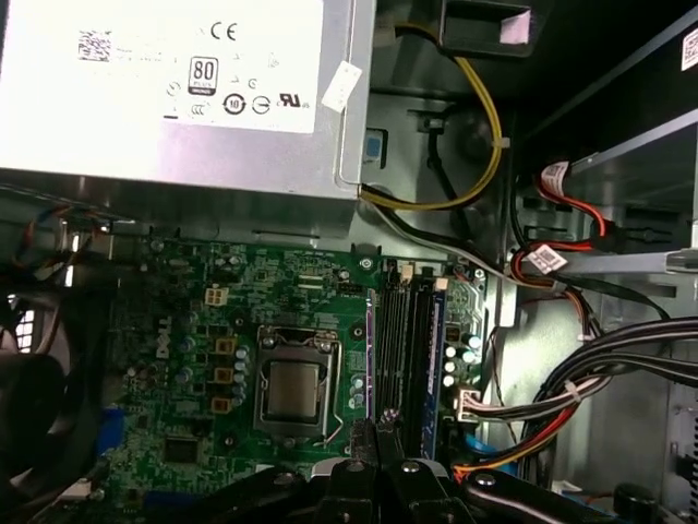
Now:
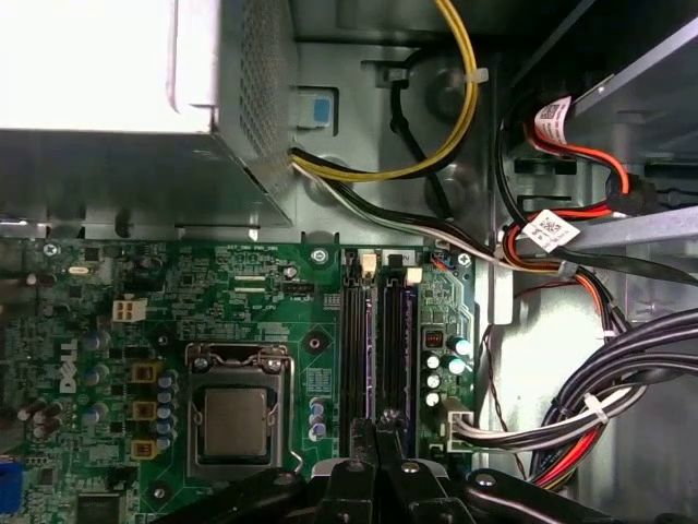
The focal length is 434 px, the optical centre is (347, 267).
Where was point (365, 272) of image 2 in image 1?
[403, 279]
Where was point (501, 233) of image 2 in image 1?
[509, 254]
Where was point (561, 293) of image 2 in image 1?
[554, 304]
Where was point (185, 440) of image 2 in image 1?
[253, 401]
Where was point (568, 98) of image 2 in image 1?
[567, 162]
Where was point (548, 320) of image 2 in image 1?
[542, 325]
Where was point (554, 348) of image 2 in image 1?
[546, 349]
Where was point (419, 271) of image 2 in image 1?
[445, 281]
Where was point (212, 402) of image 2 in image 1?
[276, 372]
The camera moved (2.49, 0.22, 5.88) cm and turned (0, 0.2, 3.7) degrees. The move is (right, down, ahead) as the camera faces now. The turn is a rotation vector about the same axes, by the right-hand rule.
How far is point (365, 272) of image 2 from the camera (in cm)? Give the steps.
Same point in image 1: (403, 279)
Lens distortion: small
Without the rotation = (403, 279) rotated by (0, -0.2, -3.7) degrees = (402, 275)
Disparity in x = 402 - 365 = 37 px
Pixels from centre = 402 - 347 = 55 px
Depth = (focal length * move right - pixels from centre * move ahead) / disparity = (434 * 2.49 - 55 * 5.88) / 37 = (1080.66 - 323.4) / 37 = 757.26 / 37 = 20.5 cm
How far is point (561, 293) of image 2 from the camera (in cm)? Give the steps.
Same point in image 1: (554, 304)
Lens distortion: small
Without the rotation = (554, 304) rotated by (0, -0.2, -3.7) degrees = (554, 291)
Disparity in x = 554 - 561 = -7 px, too small to triangulate
Depth: about 23.6 cm
